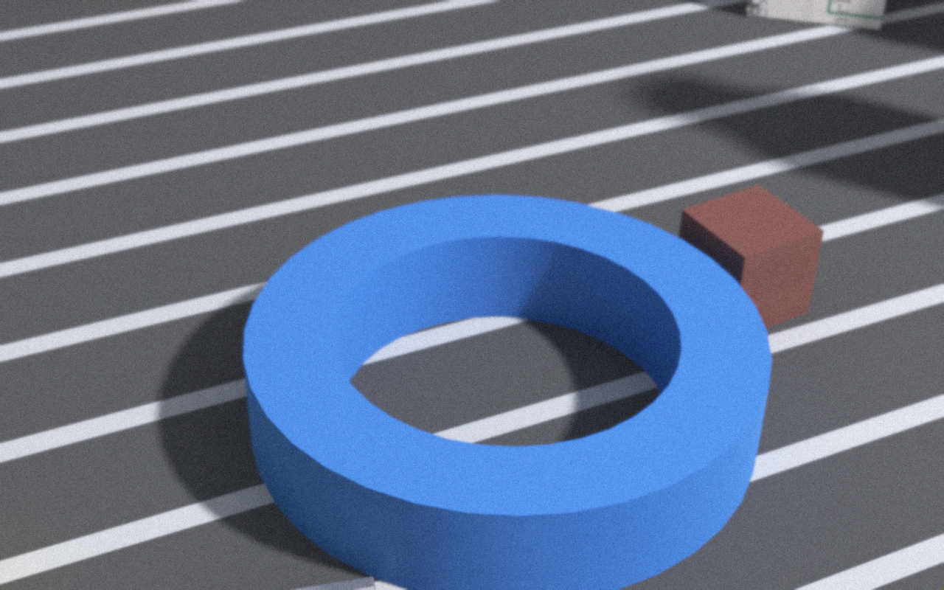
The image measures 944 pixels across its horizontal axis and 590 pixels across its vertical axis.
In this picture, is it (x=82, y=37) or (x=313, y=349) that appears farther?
(x=82, y=37)

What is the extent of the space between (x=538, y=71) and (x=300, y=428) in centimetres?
21.9

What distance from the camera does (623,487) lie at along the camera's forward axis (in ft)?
0.870

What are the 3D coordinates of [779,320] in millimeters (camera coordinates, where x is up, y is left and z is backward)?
(-6, -77, -350)

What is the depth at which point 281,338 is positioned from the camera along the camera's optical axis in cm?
30.2

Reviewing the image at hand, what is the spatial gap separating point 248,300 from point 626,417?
0.102 metres

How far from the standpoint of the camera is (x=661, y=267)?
327 mm

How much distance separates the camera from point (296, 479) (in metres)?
0.279

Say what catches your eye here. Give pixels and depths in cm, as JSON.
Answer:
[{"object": "block", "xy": [759, 248], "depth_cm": 33.3}]

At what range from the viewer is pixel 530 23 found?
494 mm

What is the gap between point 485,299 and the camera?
13.65 inches

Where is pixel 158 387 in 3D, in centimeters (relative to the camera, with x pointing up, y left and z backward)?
(-2.2, 7.3, -32.5)

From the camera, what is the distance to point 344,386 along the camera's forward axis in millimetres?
289

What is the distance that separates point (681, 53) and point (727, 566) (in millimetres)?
239

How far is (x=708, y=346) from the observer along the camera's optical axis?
0.991ft

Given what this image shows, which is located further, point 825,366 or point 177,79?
point 177,79

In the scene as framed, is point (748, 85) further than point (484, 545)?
Yes

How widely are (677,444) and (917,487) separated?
0.063m
